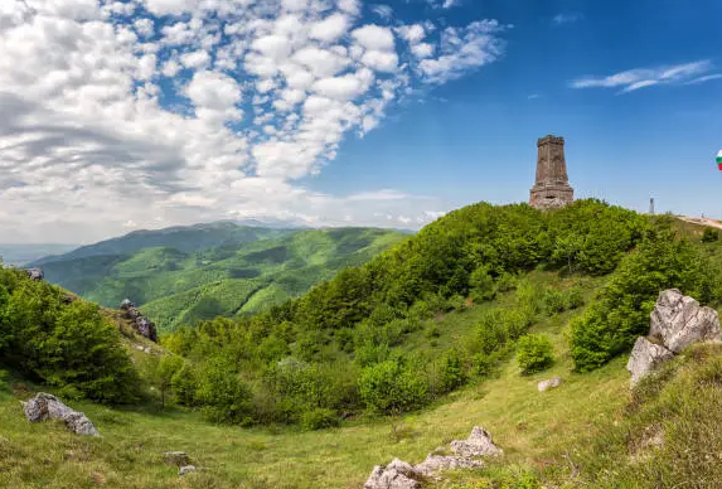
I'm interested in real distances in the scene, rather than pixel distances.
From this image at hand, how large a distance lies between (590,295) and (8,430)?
68.9 meters

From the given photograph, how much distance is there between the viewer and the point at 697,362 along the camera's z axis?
1414 cm

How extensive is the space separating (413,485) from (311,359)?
6297 centimetres

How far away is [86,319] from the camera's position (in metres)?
39.4

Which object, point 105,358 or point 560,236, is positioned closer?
point 105,358

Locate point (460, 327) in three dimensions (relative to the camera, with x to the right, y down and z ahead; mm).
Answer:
(20344, 17056, 65468)

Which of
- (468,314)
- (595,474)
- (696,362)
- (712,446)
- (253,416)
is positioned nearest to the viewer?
(712,446)

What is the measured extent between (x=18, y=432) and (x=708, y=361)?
34.1 metres

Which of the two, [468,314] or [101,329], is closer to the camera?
[101,329]

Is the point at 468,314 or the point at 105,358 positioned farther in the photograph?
the point at 468,314

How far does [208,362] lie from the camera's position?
63909 millimetres

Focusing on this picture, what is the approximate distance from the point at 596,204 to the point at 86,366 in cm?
10250

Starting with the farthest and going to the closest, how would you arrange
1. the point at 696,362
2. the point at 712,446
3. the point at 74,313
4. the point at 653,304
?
the point at 74,313 > the point at 653,304 > the point at 696,362 > the point at 712,446

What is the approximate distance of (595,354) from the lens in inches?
1154

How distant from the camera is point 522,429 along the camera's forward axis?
73.4ft

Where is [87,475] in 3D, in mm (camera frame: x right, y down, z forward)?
(-12600, 10699, 14530)

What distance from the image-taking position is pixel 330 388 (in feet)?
156

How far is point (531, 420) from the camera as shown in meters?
23.5

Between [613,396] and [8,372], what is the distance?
5254 cm

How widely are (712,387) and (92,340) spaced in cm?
5353

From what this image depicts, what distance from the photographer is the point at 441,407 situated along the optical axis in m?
40.6

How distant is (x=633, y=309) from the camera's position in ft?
95.8

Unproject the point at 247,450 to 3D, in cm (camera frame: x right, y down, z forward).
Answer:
(-1072, 1958, 2996)
